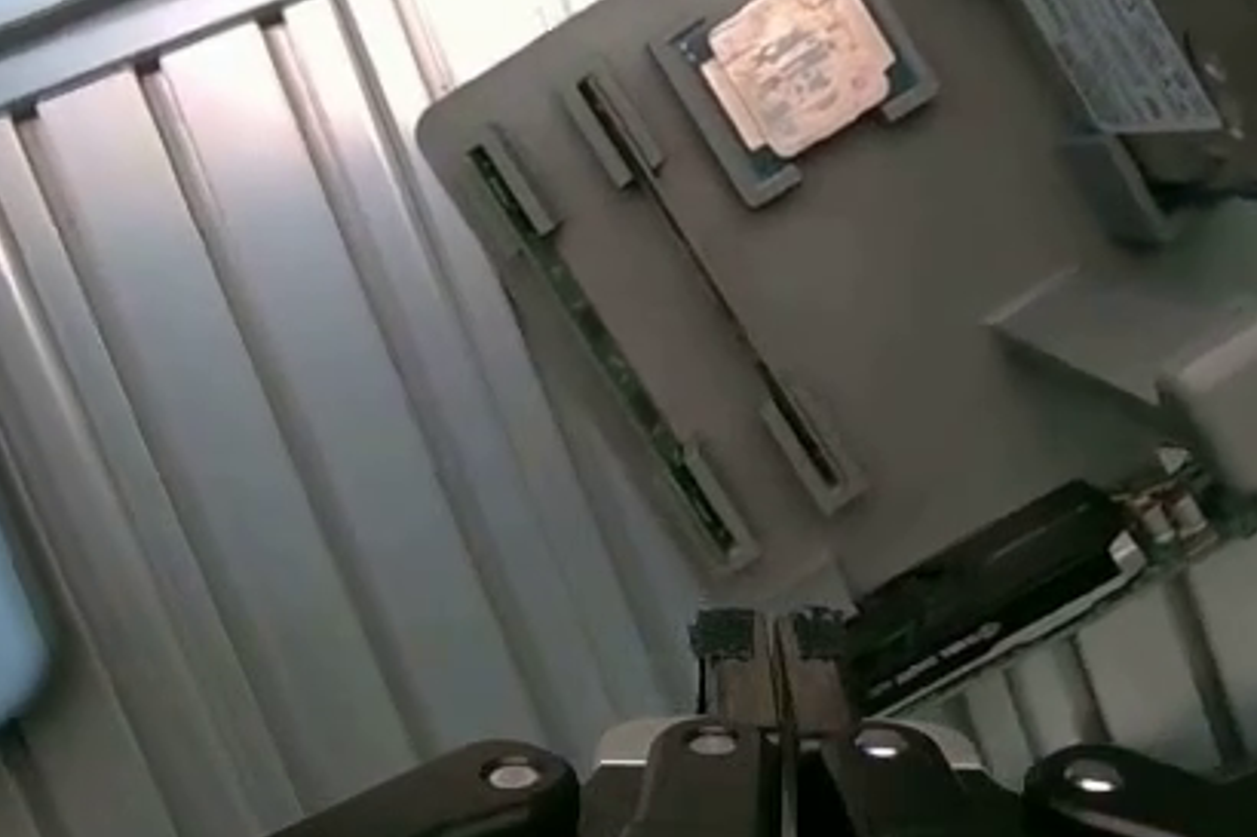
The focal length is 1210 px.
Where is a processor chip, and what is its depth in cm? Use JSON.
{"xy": [798, 72], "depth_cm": 34.3}
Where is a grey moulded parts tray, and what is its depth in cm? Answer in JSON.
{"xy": [783, 335], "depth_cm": 36.1}
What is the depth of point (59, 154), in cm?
36.2
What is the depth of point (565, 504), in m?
0.371
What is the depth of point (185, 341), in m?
0.365
